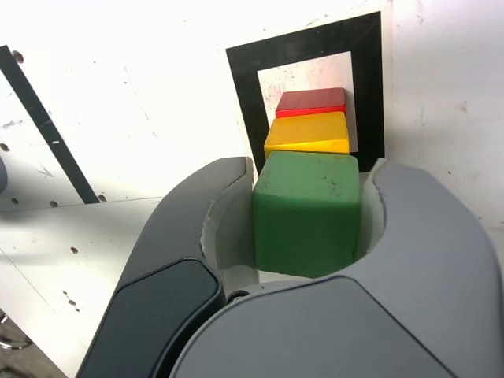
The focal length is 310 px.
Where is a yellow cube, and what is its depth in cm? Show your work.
Location: (312, 133)
Edges: (267, 137), (348, 132)
Apparent size = sqrt((348 - 267)**2 + (137 - 132)**2) = 81 px
Physical size ~ 4.0 cm
Distance from the camera = focal length * physical size / apparent size = 310 * 4.0 / 81 = 15.3 cm
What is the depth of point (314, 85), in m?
0.21
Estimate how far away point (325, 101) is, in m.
0.18
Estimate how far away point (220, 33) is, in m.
0.20
